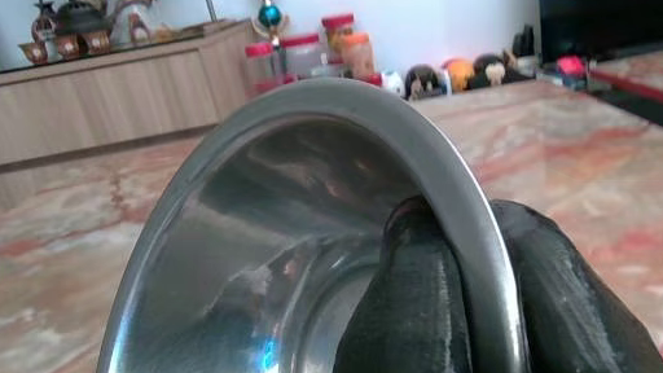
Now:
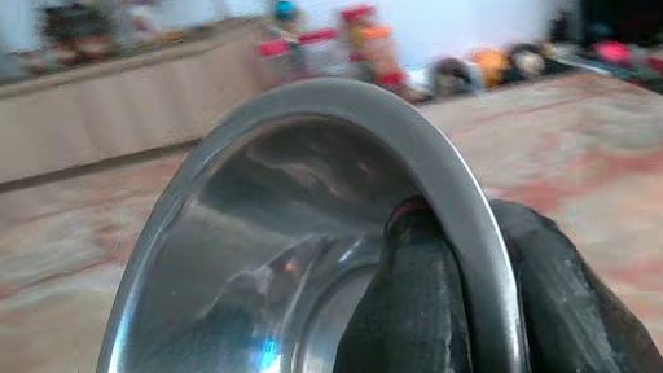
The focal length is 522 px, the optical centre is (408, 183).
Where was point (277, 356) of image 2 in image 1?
moved
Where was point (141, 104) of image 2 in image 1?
[139, 95]
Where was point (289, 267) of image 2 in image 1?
moved
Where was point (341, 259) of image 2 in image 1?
moved
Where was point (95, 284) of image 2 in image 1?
[113, 237]
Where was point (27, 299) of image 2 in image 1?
[55, 248]
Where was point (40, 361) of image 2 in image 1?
[78, 287]
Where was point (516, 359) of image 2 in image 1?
on the gripper
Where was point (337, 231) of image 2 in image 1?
moved
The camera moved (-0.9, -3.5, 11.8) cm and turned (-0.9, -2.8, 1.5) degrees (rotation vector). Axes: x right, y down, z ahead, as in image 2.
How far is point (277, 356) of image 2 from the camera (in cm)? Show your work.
Match in image 1: it moved, so can't triangulate
Depth: about 14.6 cm
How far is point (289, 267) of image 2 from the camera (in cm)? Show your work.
Match in image 1: it moved, so can't triangulate
Depth: about 14.8 cm
